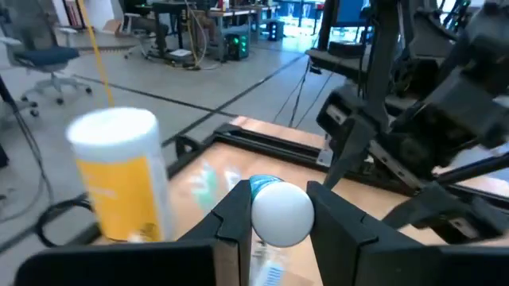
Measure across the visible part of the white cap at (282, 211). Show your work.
Physical size ≈ 2.1 cm
Endpoints: (282, 182), (282, 246)
Apparent size = 246 - 182 = 64 px
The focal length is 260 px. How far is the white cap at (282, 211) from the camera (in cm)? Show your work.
Distance = focal length · physical size / apparent size = 260 · 2.1 / 64 = 8.5 cm
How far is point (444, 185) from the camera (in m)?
0.523
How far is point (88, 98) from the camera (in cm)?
298.7
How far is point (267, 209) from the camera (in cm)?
8.7
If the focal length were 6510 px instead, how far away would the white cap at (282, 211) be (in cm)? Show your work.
Distance = focal length · physical size / apparent size = 6510 · 2.1 / 64 = 213.6 cm
